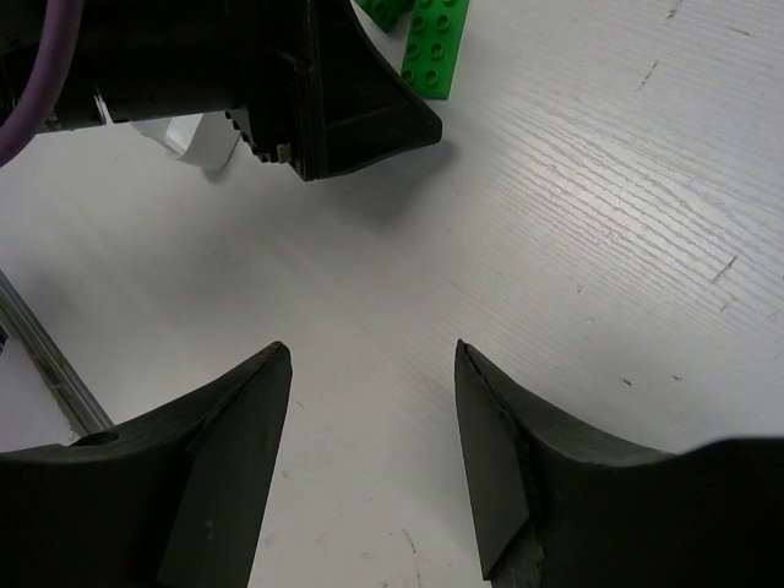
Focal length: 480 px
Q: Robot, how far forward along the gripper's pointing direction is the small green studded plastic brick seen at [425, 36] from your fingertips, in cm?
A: 22.3 centimeters
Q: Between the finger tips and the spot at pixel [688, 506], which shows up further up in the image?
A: the finger tips
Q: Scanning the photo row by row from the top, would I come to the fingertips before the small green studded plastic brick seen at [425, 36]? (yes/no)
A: no
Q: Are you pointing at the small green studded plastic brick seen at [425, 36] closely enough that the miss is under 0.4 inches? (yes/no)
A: no
